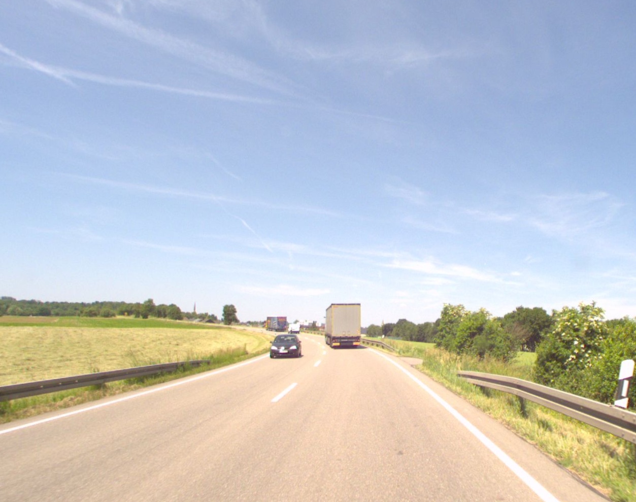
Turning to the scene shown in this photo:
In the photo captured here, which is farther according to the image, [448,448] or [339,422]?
[339,422]

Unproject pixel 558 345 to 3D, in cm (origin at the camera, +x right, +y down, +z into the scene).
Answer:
(914, 347, 1743)

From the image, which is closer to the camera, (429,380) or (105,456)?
(105,456)

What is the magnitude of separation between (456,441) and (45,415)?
838cm

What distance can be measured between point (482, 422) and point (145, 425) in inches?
226

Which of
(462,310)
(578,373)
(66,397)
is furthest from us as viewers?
(462,310)

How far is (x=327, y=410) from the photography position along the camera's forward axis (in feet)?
31.0

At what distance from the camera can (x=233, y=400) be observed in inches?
450

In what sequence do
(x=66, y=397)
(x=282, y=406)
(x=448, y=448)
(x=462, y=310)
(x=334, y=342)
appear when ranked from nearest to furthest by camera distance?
(x=448, y=448) → (x=282, y=406) → (x=66, y=397) → (x=462, y=310) → (x=334, y=342)

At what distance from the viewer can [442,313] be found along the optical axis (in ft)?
116

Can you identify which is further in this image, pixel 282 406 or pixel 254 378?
pixel 254 378

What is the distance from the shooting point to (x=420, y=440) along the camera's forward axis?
6.48m

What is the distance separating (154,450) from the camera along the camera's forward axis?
21.7 feet

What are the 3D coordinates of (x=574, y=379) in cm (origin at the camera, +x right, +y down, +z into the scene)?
(902, 437, 1581)

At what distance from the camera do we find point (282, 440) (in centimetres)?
683

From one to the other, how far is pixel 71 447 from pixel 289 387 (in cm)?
755

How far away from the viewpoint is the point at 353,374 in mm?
17466

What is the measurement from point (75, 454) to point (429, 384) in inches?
378

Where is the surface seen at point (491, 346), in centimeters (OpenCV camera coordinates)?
(1036, 554, 2789)

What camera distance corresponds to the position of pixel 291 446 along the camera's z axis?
6.44m

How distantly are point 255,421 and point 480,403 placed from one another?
4.39 meters

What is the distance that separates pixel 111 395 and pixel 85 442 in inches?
257

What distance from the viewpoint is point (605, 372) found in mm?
12552
